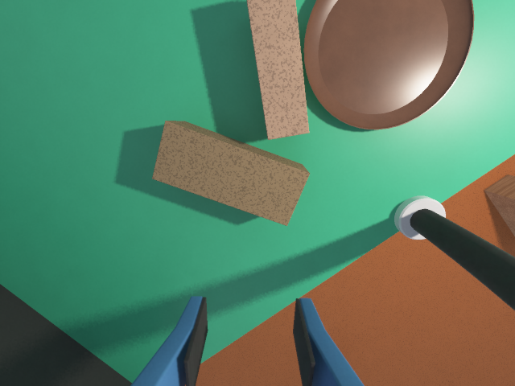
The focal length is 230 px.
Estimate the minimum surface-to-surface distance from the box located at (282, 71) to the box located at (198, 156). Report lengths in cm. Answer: 2.6
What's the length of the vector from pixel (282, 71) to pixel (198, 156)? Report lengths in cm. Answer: 18.2
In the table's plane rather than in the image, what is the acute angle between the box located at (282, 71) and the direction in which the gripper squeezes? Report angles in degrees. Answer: 79
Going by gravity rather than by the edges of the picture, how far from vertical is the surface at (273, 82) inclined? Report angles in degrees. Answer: 90
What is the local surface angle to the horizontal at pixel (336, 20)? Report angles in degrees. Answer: 0
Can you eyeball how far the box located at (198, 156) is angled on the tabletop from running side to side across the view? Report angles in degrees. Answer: 20
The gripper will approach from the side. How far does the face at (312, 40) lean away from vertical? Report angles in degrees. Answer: 61
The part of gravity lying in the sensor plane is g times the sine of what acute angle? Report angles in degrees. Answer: 17
